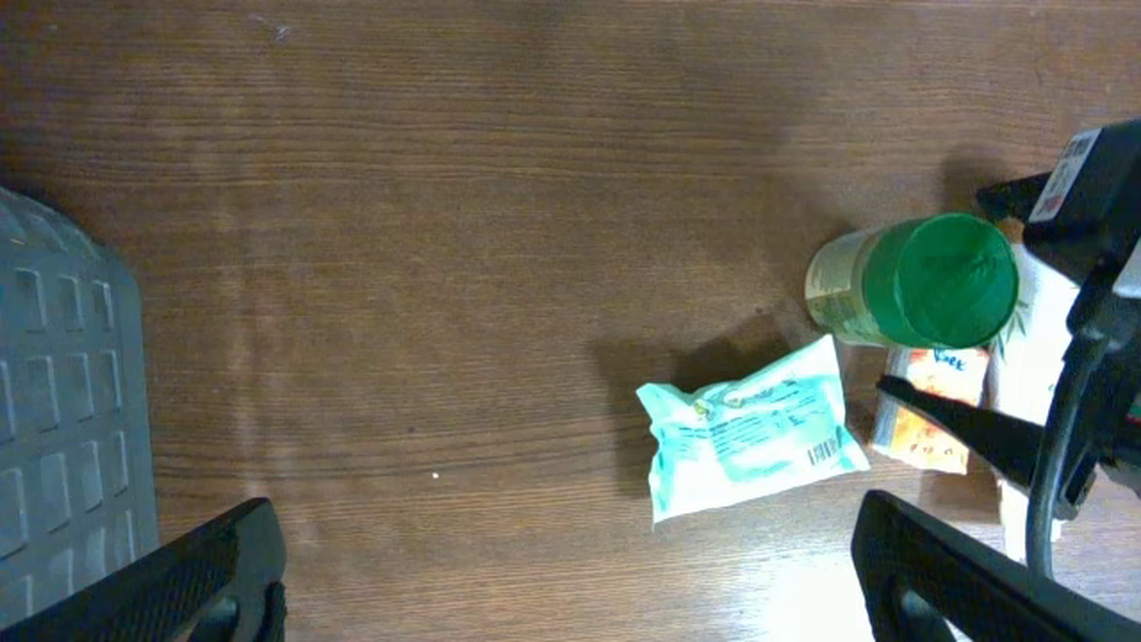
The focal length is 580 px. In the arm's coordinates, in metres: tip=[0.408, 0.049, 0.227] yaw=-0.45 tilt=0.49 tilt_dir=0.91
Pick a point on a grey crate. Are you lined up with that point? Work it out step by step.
Grey crate: at (77, 475)
Spot straight below the gripper: (522, 390)
Offset right in the picture ≈ -0.182 m
Offset up in the picture ≈ -0.028 m
Picture right, in the arm's axes = (cos(yaw), sin(yaw)) = (cos(-0.45), sin(-0.45)) = (0.900, -0.435)
Picture up, in the arm's axes = (-sin(yaw), cos(yaw)) = (0.435, 0.900)
Move = offset right × picture right + offset up × picture up = -0.182 × (0.900, -0.435) + (-0.028) × (0.435, 0.900) = (-0.176, 0.054) m
Target = tip + move = (0.408, 0.049) + (-0.176, 0.054) = (0.232, 0.103) m
Distance to move = √((-0.176)² + 0.054²) = 0.184 m
Lined up (within 0.02 m)? 0.184 ≥ 0.02, so no
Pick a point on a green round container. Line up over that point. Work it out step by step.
Green round container: at (913, 282)
Spot straight below the gripper: (522, 390)
Offset right in the picture ≈ 0.179 m
Offset up in the picture ≈ 0.059 m
Picture right, in the arm's axes = (cos(yaw), sin(yaw)) = (cos(-0.45), sin(-0.45)) = (0.900, -0.435)
Picture up, in the arm's axes = (-sin(yaw), cos(yaw)) = (0.435, 0.900)
Move = offset right × picture right + offset up × picture up = 0.179 × (0.900, -0.435) + 0.059 × (0.435, 0.900) = (0.187, -0.025) m
Target = tip + move = (0.408, 0.049) + (0.187, -0.025) = (0.595, 0.024) m
Distance to move = √(0.187² + (-0.025)²) = 0.189 m
Already lined up (within 0.02 m)? 0.189 ≥ 0.02, so no
